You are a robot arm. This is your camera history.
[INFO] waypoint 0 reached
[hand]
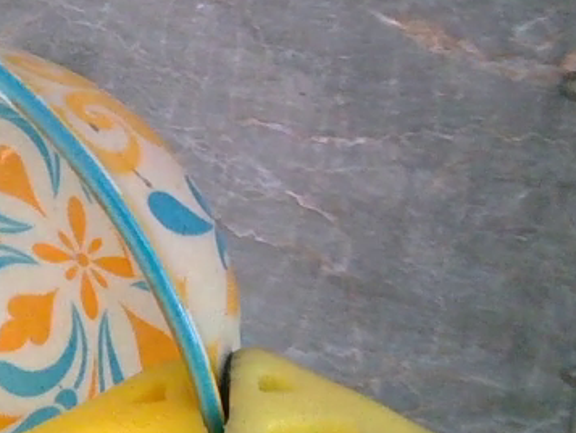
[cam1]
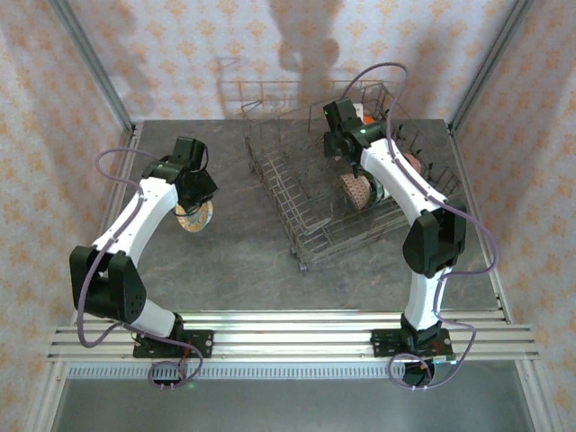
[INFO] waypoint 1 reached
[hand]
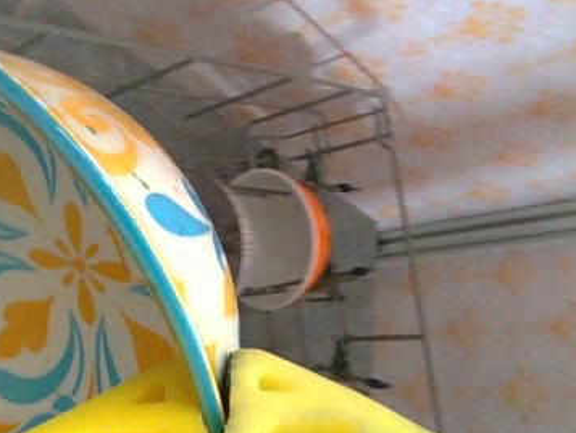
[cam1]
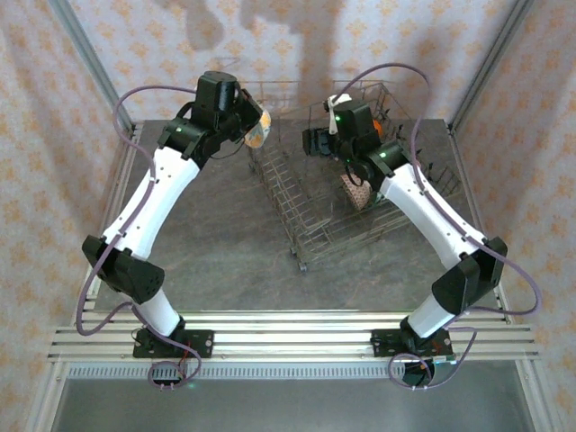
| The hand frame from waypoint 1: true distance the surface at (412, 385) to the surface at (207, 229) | 80.0 cm |
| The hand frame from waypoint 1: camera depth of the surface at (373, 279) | 86.3 cm |
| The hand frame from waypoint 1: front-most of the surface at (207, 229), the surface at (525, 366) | the surface at (207, 229) |
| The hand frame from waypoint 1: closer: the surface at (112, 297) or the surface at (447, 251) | the surface at (112, 297) |
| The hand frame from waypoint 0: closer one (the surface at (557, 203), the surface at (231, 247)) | the surface at (231, 247) |
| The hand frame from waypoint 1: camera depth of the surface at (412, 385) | 85.2 cm |
